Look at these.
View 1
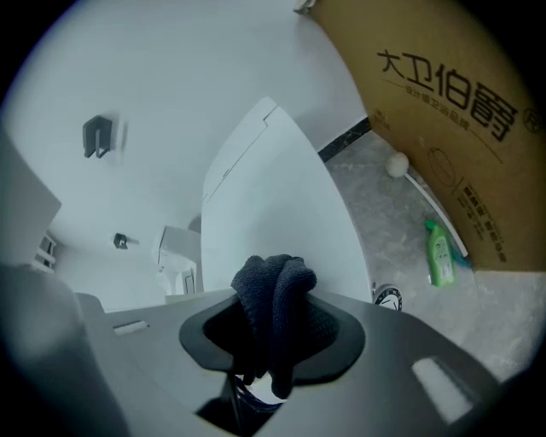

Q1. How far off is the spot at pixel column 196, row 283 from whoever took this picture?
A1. 65.7 cm

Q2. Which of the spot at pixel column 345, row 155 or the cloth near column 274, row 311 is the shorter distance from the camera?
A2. the cloth near column 274, row 311

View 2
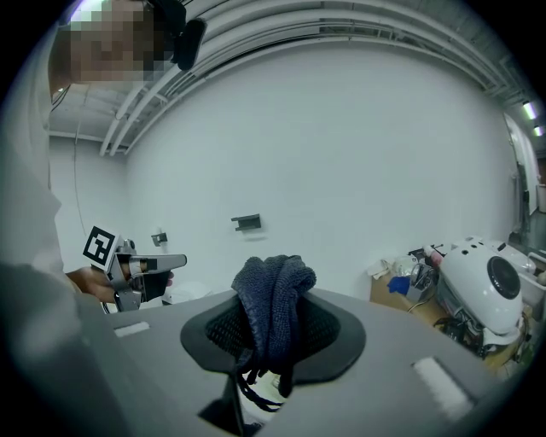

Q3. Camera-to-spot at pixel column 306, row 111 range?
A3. 68.8 cm

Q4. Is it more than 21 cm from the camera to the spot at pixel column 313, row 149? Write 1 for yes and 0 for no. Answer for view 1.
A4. 0

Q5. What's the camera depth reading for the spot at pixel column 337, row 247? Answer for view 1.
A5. 10.8 cm

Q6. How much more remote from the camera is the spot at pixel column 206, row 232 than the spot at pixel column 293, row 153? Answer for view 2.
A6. 26.7 cm

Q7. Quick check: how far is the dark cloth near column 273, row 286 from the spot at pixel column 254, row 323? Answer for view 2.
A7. 2.8 cm

